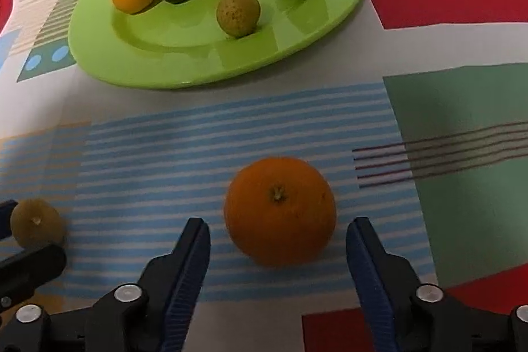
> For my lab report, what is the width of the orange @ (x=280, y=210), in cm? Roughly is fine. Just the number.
4
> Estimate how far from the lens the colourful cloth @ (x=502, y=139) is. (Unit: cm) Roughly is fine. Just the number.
15
